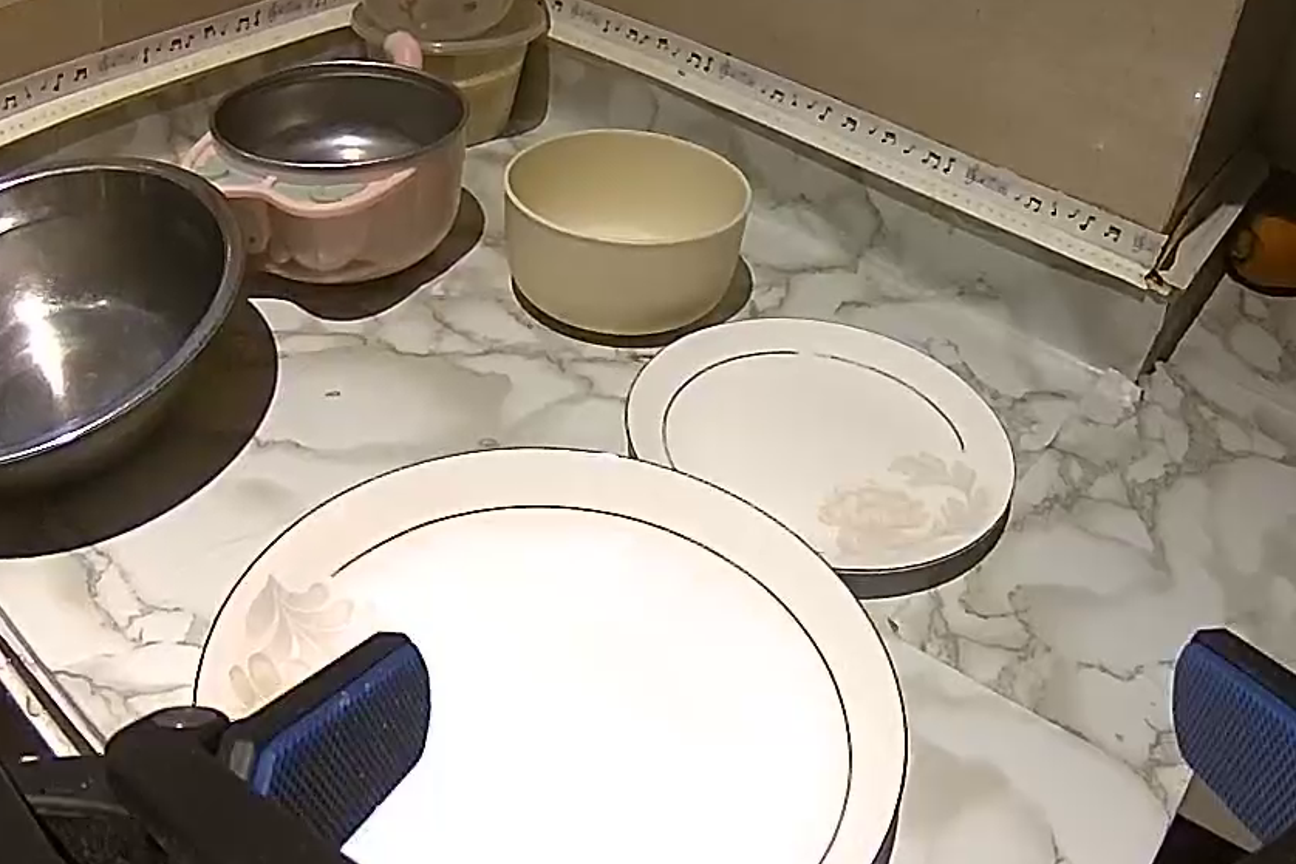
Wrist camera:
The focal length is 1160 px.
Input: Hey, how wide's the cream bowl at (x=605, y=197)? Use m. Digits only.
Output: 0.103
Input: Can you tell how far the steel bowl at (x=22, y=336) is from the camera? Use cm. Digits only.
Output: 42.4
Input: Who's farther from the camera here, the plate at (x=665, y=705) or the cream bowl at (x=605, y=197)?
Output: cream bowl
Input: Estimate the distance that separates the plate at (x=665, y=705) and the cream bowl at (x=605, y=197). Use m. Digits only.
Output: 0.303
